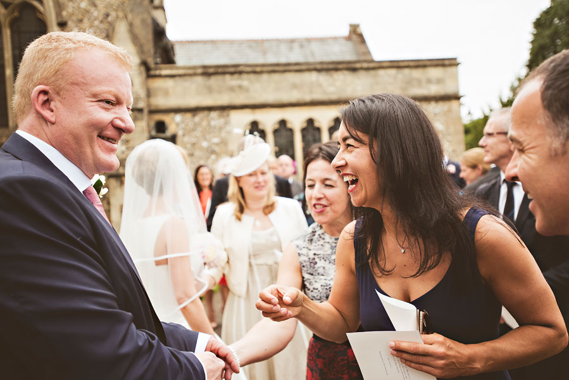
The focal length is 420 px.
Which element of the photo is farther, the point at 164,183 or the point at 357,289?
the point at 164,183

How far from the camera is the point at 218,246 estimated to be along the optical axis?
3.65 meters

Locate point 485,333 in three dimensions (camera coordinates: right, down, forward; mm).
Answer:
(871, 620, 1812)

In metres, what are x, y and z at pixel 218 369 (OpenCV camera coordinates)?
(-0.27, 0.73, 1.71)

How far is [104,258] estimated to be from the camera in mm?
1471

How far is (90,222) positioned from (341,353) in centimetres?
169

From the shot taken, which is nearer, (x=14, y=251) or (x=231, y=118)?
(x=14, y=251)

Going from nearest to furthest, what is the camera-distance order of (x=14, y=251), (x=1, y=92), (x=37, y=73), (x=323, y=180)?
(x=14, y=251)
(x=37, y=73)
(x=323, y=180)
(x=1, y=92)

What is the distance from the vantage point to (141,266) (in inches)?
126

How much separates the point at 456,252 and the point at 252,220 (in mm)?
2659

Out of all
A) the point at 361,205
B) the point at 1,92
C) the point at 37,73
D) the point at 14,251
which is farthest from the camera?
the point at 1,92

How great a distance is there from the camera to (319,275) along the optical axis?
9.47 ft

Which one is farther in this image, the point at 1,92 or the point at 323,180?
the point at 1,92

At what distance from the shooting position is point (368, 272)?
2043 mm

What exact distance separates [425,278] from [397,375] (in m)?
0.43

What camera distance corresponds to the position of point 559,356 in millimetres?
2471

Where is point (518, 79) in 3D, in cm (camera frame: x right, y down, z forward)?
(1264, -596, 2261)

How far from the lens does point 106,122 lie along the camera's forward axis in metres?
1.63

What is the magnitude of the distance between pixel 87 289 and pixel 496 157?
422 centimetres

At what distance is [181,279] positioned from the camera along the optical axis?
10.2 ft

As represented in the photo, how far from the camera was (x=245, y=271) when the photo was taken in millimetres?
4000

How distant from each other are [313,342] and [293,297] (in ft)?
2.68

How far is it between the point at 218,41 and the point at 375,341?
22.8m
